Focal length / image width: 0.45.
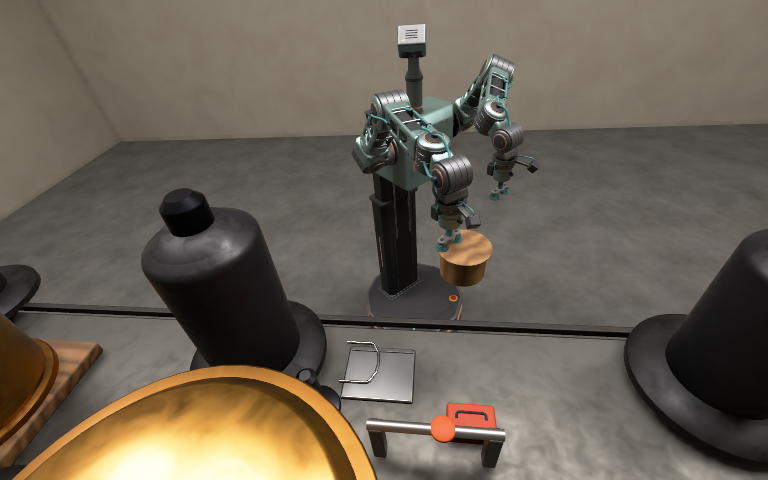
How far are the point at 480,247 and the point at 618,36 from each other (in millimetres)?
3999

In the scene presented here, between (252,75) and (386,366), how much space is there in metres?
4.16

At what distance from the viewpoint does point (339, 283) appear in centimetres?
260.2

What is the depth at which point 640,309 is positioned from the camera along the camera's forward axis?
7.322ft

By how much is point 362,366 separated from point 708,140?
455.3cm

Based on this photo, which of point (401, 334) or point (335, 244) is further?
point (335, 244)

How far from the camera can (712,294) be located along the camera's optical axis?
0.87 metres

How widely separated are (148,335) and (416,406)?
101.3cm

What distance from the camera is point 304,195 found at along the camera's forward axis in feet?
11.67

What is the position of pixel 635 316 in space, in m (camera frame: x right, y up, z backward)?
(1.525, -0.464, -2.196)

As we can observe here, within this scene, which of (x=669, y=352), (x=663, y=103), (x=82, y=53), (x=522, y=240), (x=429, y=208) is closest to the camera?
(x=669, y=352)

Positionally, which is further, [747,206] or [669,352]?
[747,206]

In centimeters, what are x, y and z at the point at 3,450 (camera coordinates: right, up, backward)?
(-105.6, -58.4, -100.5)

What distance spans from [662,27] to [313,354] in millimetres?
4459

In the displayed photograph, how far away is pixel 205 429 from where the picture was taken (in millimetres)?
408

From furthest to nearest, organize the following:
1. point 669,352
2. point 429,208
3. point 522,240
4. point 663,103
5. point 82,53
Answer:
point 82,53, point 663,103, point 429,208, point 522,240, point 669,352

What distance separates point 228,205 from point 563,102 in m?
3.75

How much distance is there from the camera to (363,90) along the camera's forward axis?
4.20 meters

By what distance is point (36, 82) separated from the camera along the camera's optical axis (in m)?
3.95

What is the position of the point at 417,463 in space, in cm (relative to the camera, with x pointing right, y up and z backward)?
(8.7, -58.3, -94.5)

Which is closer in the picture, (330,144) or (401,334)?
(401,334)

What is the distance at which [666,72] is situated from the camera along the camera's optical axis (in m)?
3.74

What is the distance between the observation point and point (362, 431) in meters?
1.02
